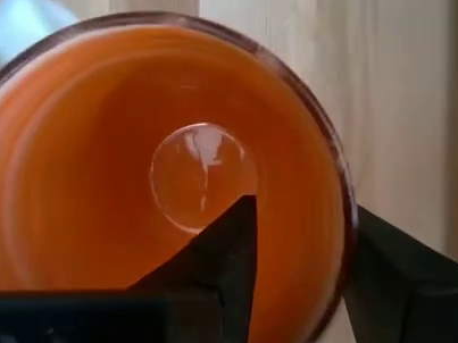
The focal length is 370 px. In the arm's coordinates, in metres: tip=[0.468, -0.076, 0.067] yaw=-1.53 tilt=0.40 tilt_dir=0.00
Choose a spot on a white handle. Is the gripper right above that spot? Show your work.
White handle: pixel (27, 16)
Spot straight below the gripper: (280, 194)
Error right in the image ≈ -0.121 m
Error up in the image ≈ 0.085 m
Image right, in the arm's axes = (cos(yaw), sin(yaw)) = (cos(-1.53), sin(-1.53)) = (0.041, -0.999)
Image up, in the arm's axes = (-sin(yaw), cos(yaw)) = (0.999, 0.041)
Move = error right · image right + error up · image up = -0.121 · (0.041, -0.999) + 0.085 · (0.999, 0.041) = (0.080, 0.124) m
New position = tip + move = (0.468, -0.076) + (0.080, 0.124) = (0.548, 0.048) m
Length of the move = √(0.080² + 0.124²) = 0.148 m
Lined up (within 0.02 m)? 0.148 ≥ 0.02, so no
